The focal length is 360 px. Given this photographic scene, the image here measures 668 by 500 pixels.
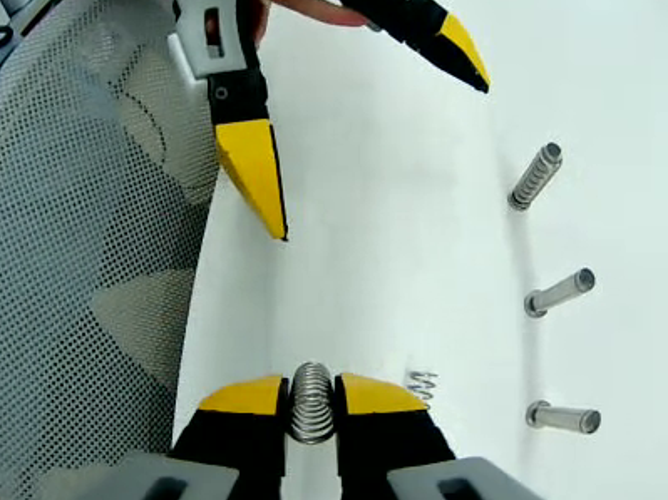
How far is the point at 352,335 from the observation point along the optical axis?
0.202 m

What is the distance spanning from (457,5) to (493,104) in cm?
15.2

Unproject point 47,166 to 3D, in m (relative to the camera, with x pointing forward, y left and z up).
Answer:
(0.173, 0.189, 0.050)

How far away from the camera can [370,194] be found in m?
0.230

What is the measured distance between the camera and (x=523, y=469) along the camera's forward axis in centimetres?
16.3

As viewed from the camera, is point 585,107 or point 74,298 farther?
point 585,107

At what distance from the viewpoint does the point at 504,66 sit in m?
0.263

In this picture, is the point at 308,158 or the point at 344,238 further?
the point at 308,158

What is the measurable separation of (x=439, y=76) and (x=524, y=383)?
0.242m

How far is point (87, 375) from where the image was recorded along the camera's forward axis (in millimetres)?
184

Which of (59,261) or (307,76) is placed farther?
(307,76)

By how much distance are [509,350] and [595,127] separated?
8.22 inches

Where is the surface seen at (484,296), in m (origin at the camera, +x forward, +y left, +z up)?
(0.202, -0.092, -0.030)

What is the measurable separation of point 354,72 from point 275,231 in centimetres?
19.9

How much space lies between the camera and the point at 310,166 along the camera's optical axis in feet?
0.792

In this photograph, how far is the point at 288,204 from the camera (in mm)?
233

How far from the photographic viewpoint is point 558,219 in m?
0.212
